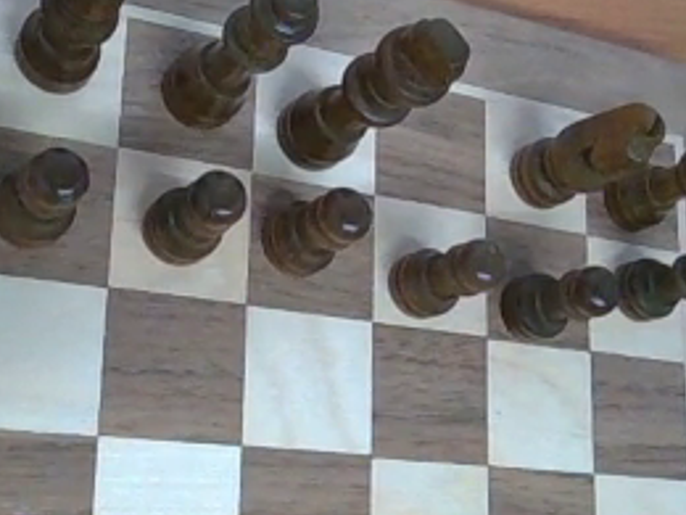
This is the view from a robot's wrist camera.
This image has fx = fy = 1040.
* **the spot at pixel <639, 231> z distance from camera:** 277 mm
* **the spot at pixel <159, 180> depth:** 215 mm
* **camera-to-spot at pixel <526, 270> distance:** 258 mm
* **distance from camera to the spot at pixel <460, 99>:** 259 mm
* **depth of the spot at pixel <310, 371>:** 223 mm
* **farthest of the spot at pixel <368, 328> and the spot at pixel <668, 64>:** The spot at pixel <668, 64>
